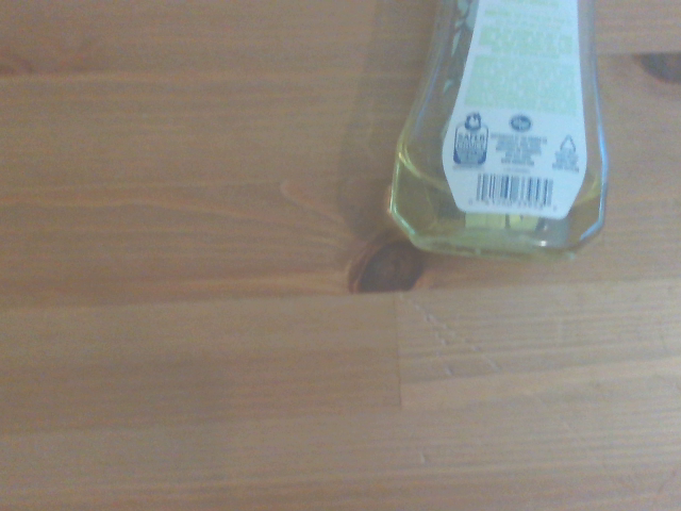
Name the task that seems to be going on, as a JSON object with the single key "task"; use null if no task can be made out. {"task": null}
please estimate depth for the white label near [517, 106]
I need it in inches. ~9.1 inches
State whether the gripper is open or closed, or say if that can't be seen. can't tell, gripper not visible
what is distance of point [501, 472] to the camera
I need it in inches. ~9.6 inches
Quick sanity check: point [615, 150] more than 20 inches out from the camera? No
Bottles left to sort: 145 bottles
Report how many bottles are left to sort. There are 145 bottles left to sort.
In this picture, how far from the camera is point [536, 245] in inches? ~9.1 inches
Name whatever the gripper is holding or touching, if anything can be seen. nothing visible
